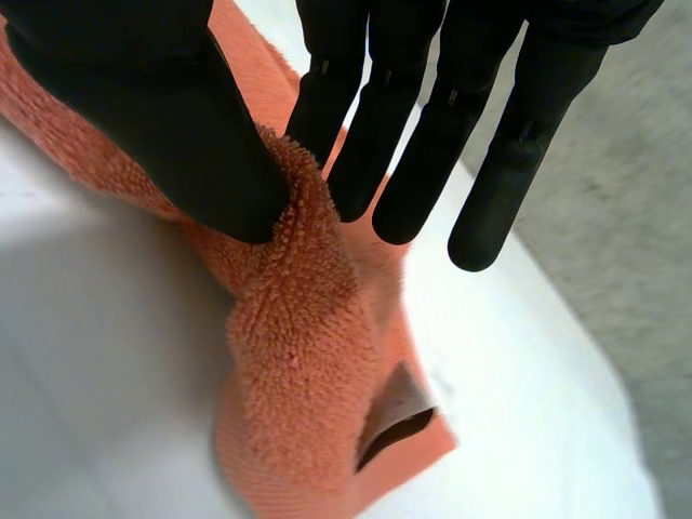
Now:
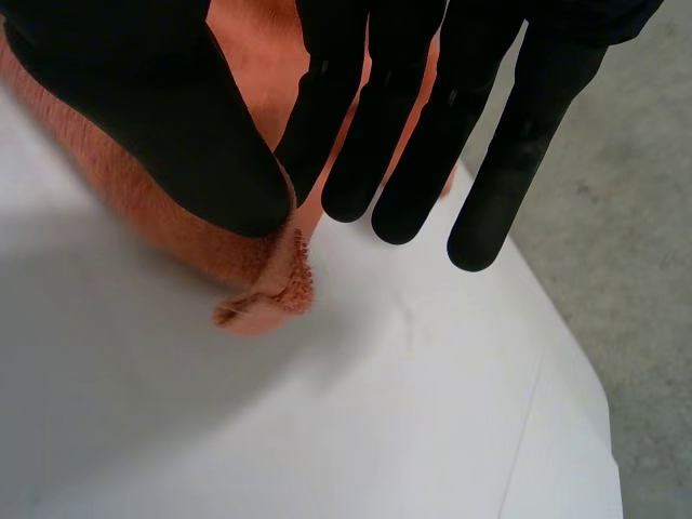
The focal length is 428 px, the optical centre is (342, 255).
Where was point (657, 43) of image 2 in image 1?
[666, 31]
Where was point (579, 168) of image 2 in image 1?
[587, 165]
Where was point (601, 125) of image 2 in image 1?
[609, 121]
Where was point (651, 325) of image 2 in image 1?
[668, 321]
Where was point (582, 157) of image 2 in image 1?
[590, 154]
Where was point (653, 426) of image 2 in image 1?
[674, 418]
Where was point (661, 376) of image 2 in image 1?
[680, 370]
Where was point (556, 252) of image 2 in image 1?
[567, 252]
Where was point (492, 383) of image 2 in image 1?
[532, 430]
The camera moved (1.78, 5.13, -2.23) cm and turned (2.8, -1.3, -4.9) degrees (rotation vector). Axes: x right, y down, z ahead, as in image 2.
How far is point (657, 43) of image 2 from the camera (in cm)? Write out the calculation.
Match in image 1: (666, 31)
Lens distortion: small
Corrected for the turn = (666, 31) rotated by (-2.8, 1.3, 4.9) degrees = (691, 82)
Disparity in y = 82 - 43 = 39 px
Pixels from centre = 82 - 255 = -173 px
Depth = (focal length * move down - pixels from centre * move ahead) / disparity = (428 * 5.13 - (-173) * (-2.23)) / 39 = (2195.64 - 385.79) / 39 = 1809.85 / 39 = 46.4 cm
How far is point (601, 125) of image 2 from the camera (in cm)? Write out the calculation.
Match in image 1: (609, 121)
Lens distortion: small
Corrected for the turn = (609, 121) rotated by (-2.8, 1.3, 4.9) degrees = (629, 165)
Disparity in y = 165 - 125 = 40 px
Pixels from centre = 165 - 255 = -90 px
Depth = (focal length * move down - pixels from centre * move ahead) / disparity = (428 * 5.13 - (-90) * (-2.23)) / 40 = (2195.64 - 200.7) / 40 = 1994.94 / 40 = 49.9 cm
